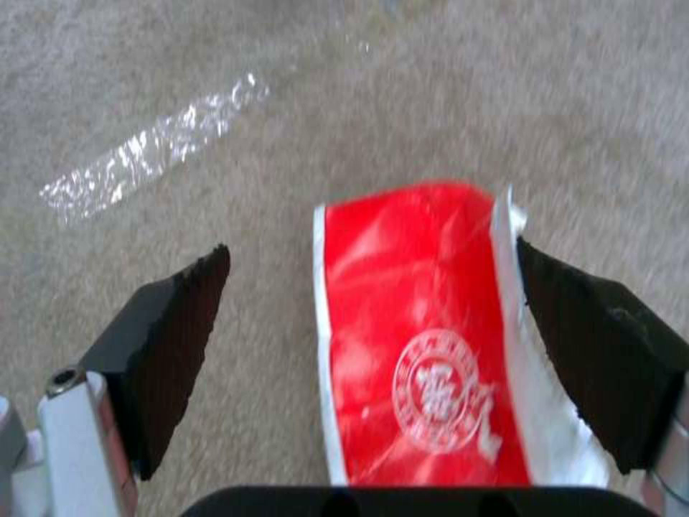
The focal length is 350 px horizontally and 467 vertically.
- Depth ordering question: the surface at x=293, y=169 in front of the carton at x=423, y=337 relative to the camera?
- no
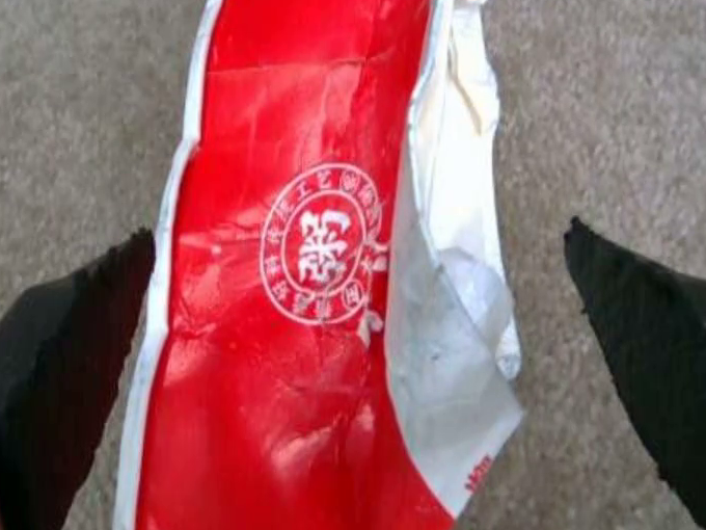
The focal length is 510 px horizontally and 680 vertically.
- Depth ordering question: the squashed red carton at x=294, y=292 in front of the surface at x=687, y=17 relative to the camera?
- yes
